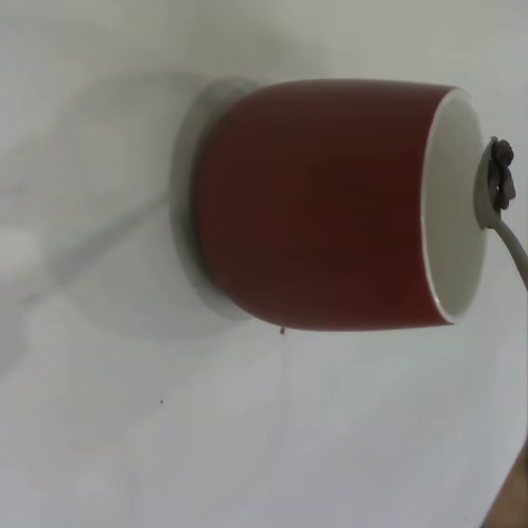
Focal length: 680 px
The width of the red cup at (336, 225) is 10 cm.
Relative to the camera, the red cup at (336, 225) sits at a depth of 21 cm.
